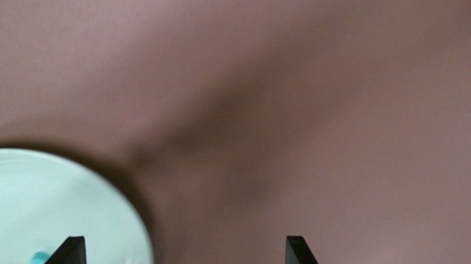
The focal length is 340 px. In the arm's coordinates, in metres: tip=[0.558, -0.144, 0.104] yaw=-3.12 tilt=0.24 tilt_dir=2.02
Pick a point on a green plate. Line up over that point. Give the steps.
Green plate: at (3, 206)
Spot straight below the gripper: (180, 151)
Offset right in the image ≈ -0.139 m
Offset up in the image ≈ -0.034 m
Image right, in the arm's axes = (cos(yaw), sin(yaw)) = (cos(-3.12), sin(-3.12)) = (-1.000, -0.022)
Image up, in the arm's axes = (-sin(yaw), cos(yaw)) = (0.022, -1.000)
Move = offset right × image right + offset up × image up = -0.139 × (-1.000, -0.022) + (-0.034) × (0.022, -1.000) = (0.138, 0.037) m
New position = tip + move = (0.558, -0.144) + (0.138, 0.037) = (0.696, -0.107) m
Length of the move = √(0.138² + 0.037²) = 0.143 m
Lined up before moving (within 0.02 m)? 0.143 ≥ 0.02, so no
